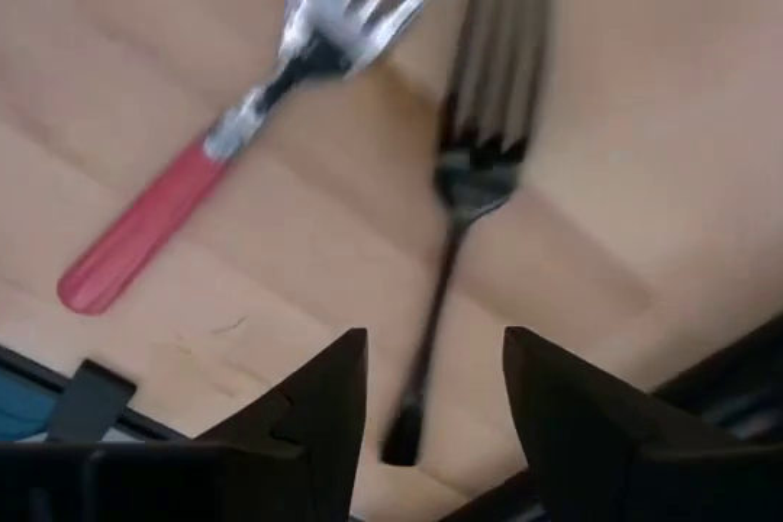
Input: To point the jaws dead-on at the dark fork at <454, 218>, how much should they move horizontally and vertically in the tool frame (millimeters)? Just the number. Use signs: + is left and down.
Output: -7, -18
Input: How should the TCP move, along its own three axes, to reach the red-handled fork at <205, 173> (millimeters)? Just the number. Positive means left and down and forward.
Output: 71, -31, 52
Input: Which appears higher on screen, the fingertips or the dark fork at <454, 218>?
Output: the dark fork at <454, 218>
